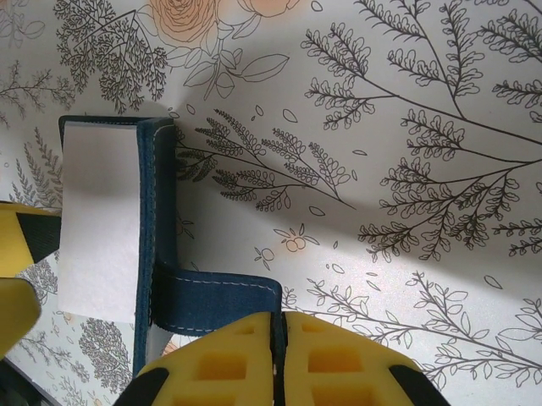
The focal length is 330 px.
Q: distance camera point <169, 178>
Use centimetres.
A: 14.7 cm
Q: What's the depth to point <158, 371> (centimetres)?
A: 6.2 cm
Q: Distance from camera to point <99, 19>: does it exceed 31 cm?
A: nope
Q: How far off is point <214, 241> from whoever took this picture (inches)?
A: 6.1 in
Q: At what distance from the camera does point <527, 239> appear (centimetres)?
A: 9.6 cm
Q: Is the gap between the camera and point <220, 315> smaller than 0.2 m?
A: yep
